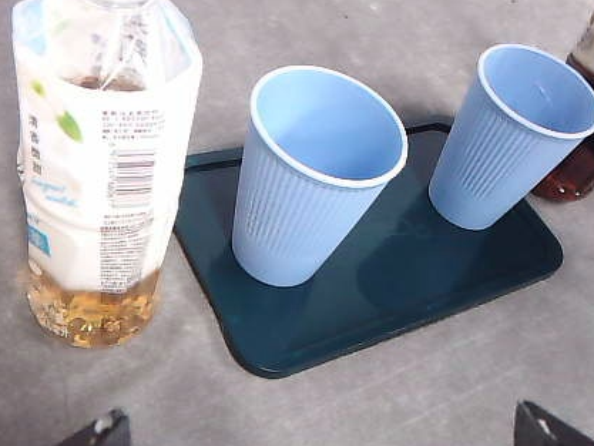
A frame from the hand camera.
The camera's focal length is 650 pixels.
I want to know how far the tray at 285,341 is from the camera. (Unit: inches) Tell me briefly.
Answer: It's about 14.2 inches away.
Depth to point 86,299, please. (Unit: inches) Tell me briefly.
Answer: Roughly 11.6 inches.
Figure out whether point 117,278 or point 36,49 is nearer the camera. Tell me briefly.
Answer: It looks like point 36,49 is nearer.
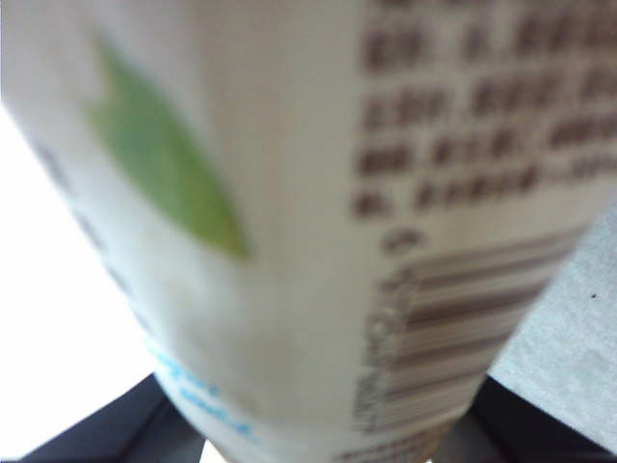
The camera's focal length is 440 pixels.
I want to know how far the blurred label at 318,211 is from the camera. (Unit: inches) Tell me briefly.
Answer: It's about 1.5 inches away.
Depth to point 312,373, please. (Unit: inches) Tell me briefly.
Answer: Roughly 1.8 inches.
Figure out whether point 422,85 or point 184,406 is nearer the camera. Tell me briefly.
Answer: It looks like point 422,85 is nearer.
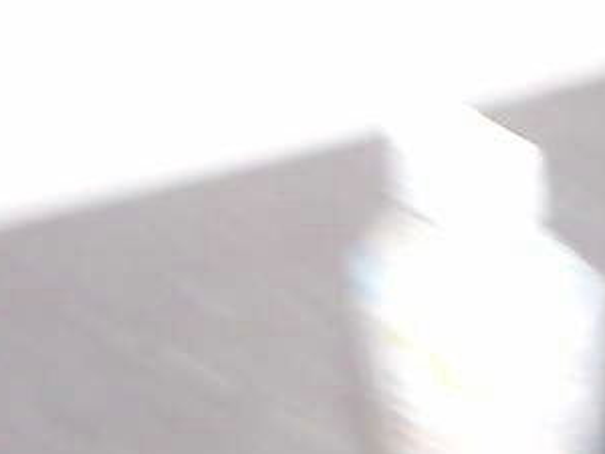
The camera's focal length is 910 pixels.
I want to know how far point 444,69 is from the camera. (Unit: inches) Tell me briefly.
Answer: It's about 28.6 inches away.
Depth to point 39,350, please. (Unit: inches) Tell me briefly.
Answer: Roughly 22.0 inches.
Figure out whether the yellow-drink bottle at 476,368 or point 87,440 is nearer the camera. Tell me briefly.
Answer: It looks like the yellow-drink bottle at 476,368 is nearer.
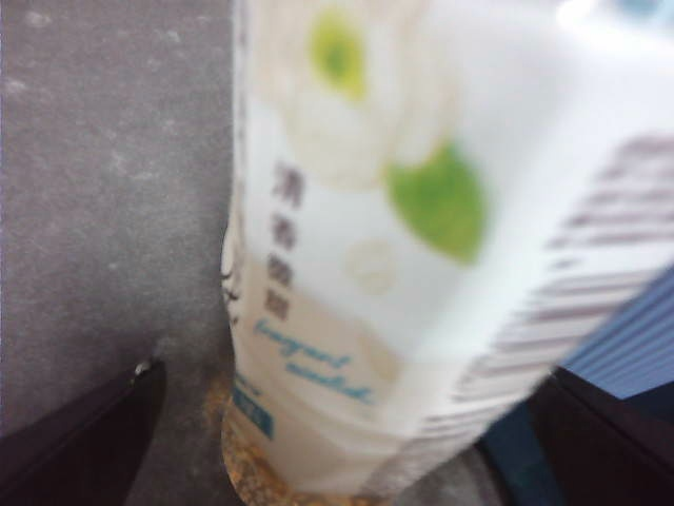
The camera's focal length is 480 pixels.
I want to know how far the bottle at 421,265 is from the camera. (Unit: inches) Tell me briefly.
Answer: It's about 1.7 inches away.
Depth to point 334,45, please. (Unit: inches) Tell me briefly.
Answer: Roughly 1.5 inches.
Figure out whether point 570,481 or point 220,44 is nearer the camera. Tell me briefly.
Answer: It looks like point 570,481 is nearer.
